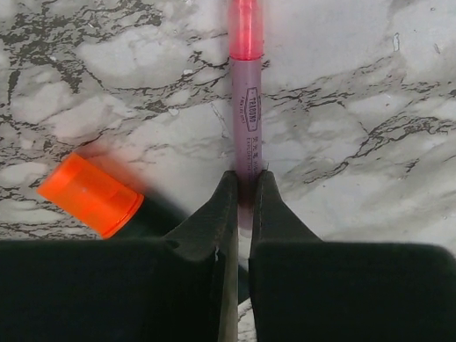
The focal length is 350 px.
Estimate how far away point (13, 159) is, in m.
0.145
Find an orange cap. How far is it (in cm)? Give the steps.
Position in the image: (87, 192)
Edges: (54, 169), (128, 220)
Size in pixels = √((128 - 54)² + (220 - 169)²) = 90 px
Actual size ≈ 3.4 cm
Depth = focal length × actual size / size in pixels = 350 × 3.4 / 90 = 13.2 cm
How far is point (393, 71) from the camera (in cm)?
13.5
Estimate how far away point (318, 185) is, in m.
0.157
